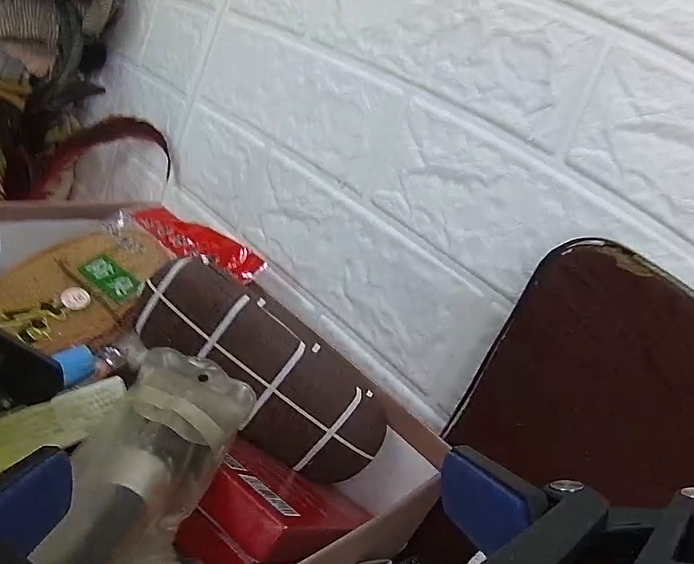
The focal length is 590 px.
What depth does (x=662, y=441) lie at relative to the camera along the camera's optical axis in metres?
0.23

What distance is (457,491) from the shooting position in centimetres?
12.0

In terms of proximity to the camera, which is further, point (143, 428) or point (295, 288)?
point (295, 288)

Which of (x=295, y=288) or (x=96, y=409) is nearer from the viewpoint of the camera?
(x=96, y=409)

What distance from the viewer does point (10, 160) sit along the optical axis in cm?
46.4

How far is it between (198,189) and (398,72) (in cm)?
20.5

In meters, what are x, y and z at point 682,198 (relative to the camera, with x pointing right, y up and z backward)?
(0.154, 0.039, -0.242)

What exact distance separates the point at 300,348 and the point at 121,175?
0.33 m

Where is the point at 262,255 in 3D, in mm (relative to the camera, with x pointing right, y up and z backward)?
(-60, 19, -423)

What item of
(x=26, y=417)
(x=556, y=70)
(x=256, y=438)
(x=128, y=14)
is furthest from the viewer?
(x=128, y=14)

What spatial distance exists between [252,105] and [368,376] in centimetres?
21.1

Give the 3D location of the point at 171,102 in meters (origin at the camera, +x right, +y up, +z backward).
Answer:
(-0.148, 0.158, -0.490)

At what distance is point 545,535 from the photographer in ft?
0.25

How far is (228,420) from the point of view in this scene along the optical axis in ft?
0.81

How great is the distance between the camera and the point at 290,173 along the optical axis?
40.1 centimetres

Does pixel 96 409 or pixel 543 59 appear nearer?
pixel 96 409

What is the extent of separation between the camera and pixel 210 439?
234mm

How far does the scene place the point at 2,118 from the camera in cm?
44.5

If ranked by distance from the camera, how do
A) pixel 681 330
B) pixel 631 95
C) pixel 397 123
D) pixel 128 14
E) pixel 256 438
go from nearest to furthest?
pixel 681 330
pixel 631 95
pixel 256 438
pixel 397 123
pixel 128 14

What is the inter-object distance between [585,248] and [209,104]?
317 mm

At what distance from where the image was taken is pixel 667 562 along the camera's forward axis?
66mm

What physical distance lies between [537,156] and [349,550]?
0.675 feet

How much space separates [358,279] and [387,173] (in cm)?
6.7
